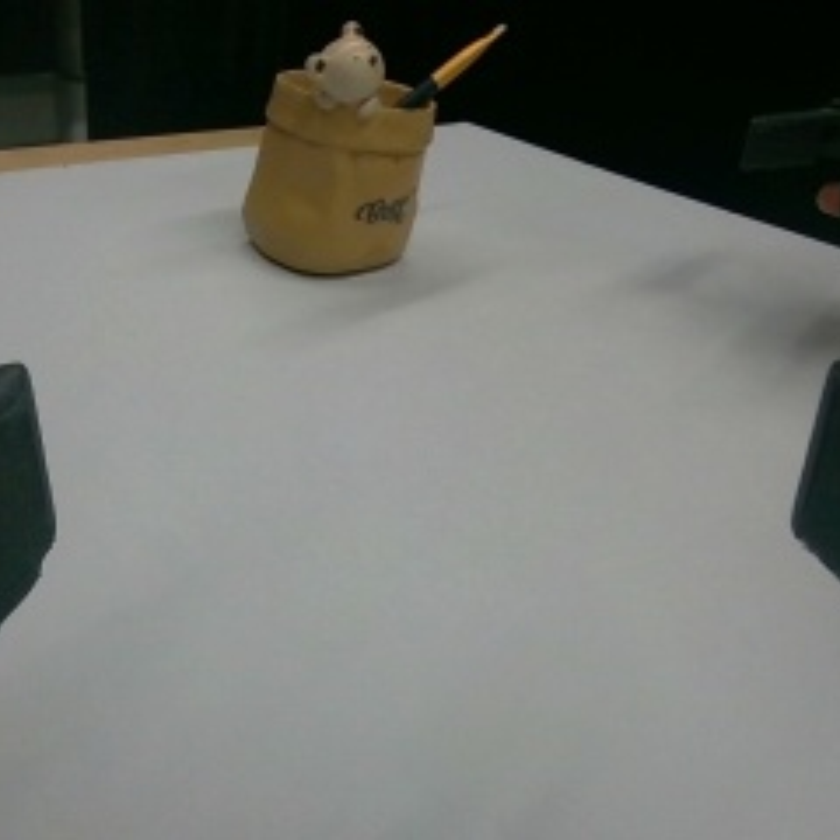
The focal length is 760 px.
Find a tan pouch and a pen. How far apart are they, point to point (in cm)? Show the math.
Tan pouch: pixel (337, 169), depth ≈ 33.0 cm
Pen: pixel (456, 64), depth ≈ 35.5 cm
Difference in the image plane ≈ 8.0 cm
Depth difference = 35.5 − 33.0 = 2.5 cm
Straight-line distance = √(difference in the image plane² + depth difference²) = √(8.0² + 2.5²) = 8.4 cm
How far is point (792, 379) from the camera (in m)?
0.359
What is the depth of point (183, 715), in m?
0.159
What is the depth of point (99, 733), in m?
0.153
